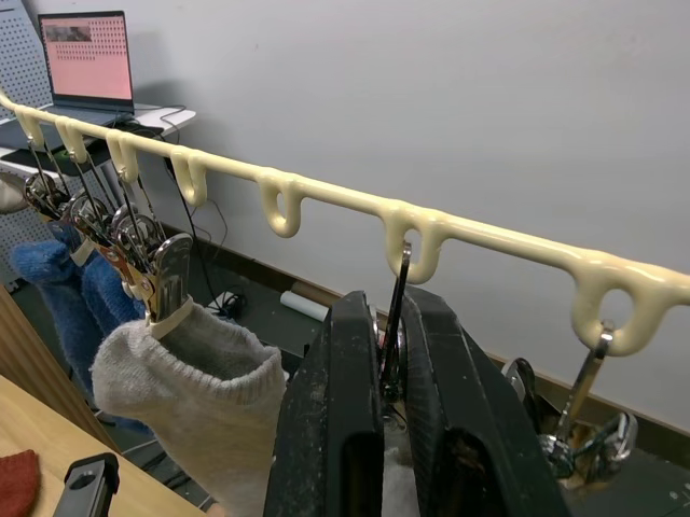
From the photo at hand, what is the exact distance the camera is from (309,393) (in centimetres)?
6.7

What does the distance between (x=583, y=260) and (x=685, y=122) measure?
27.26 inches

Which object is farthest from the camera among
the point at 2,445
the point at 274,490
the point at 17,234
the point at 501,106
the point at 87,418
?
the point at 17,234

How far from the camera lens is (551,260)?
0.096 m

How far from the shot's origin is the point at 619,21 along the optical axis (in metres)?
0.578

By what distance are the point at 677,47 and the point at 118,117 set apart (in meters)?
1.075

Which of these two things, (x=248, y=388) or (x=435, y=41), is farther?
(x=435, y=41)

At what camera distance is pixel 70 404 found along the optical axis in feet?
1.658

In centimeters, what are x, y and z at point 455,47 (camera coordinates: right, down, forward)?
(18.6, -34.7, 70.5)

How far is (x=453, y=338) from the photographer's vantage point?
0.075m

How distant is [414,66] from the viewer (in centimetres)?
75.5

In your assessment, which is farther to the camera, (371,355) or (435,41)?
(435,41)

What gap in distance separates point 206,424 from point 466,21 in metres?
0.715

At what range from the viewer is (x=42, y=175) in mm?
205

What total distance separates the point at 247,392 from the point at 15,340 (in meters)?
0.380

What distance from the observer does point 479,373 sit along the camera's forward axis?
6.9cm

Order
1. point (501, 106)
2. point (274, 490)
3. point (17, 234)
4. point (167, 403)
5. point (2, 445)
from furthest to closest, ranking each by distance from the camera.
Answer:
point (17, 234)
point (501, 106)
point (2, 445)
point (167, 403)
point (274, 490)

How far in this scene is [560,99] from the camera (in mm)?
664

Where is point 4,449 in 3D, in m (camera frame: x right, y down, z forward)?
(-0.266, 0.154, 0.324)

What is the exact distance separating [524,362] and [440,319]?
0.106 meters

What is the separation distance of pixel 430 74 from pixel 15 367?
734 millimetres

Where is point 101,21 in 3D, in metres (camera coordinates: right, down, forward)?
(-0.573, -0.548, 0.979)
